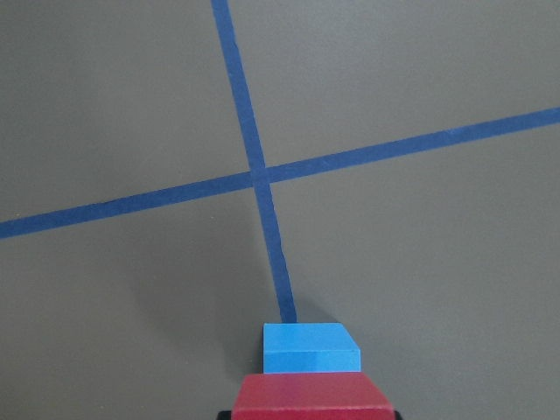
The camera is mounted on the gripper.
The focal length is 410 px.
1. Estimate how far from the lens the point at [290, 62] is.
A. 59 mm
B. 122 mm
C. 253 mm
C.
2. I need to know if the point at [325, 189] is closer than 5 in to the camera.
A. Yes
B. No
B.
